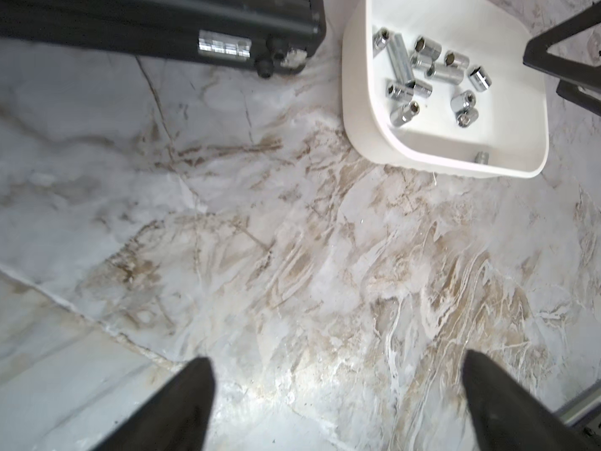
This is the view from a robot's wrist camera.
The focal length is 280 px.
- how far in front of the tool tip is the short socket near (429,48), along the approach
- 285 millimeters
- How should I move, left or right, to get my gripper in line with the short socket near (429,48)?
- right
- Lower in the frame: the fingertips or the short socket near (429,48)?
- the fingertips
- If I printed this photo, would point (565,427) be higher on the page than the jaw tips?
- no
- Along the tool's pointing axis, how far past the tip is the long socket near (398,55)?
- 266 millimeters
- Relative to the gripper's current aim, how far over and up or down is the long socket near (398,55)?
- 61 millimeters to the right, then 88 millimeters up
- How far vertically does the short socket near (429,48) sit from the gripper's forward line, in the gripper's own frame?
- 94 millimeters up
